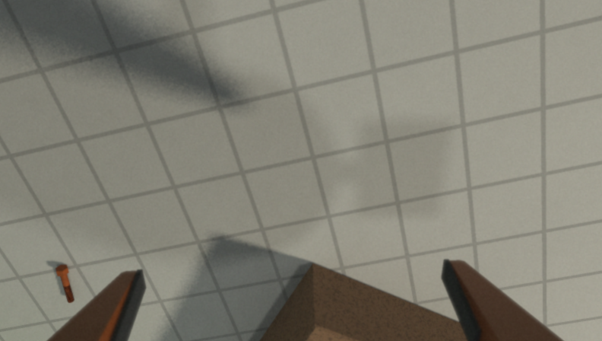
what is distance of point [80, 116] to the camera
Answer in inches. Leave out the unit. 7.1
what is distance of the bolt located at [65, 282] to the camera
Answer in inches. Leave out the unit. 8.5
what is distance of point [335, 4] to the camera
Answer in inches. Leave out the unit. 6.4
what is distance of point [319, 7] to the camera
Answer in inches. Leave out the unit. 6.4
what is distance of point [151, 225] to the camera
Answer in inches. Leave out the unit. 8.1
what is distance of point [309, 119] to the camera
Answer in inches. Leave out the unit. 7.2
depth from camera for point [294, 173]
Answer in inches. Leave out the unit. 7.6
